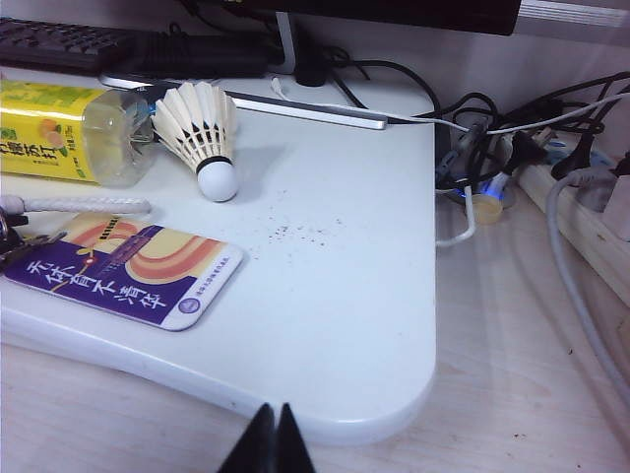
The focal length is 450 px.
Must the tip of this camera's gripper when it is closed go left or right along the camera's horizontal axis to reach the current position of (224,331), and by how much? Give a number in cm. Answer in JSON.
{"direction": "left", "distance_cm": 3.7}

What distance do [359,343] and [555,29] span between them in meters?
0.466

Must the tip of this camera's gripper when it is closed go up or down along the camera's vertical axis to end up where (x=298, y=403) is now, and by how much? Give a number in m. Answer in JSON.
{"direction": "down", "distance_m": 0.034}

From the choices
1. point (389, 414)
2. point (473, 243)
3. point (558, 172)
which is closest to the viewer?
point (389, 414)

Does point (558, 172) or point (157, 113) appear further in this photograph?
point (558, 172)

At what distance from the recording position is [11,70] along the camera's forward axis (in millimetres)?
502

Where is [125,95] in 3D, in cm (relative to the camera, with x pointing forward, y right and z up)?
(31.6, -13.7, 9.8)

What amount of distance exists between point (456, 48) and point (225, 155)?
357 mm

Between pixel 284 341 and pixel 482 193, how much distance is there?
298 millimetres

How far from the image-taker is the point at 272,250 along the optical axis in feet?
0.887

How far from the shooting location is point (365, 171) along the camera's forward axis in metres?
0.362

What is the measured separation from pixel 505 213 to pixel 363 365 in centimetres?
29.1

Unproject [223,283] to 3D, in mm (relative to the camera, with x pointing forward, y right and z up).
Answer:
(242, -52, -26)

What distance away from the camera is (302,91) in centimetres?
51.1

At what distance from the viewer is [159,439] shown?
0.759 feet

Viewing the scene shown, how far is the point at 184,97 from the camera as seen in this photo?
31.8cm

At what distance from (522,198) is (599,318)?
16.7cm

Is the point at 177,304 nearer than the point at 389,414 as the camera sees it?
No

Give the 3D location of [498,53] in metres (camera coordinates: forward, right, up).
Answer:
(0.526, 0.208, 0.212)

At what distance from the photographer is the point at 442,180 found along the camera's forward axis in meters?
0.411

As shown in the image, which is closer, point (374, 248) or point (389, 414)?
point (389, 414)

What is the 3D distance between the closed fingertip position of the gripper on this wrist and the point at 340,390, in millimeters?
105

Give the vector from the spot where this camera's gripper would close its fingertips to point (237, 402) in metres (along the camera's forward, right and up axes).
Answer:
(0.098, -0.027, -0.035)

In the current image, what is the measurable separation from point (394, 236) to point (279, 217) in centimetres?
7.7

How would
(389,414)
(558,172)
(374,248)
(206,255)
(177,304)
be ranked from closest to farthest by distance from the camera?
(389,414), (177,304), (206,255), (374,248), (558,172)

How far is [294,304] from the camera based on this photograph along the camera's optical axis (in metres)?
0.234

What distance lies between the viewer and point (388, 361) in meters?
0.209
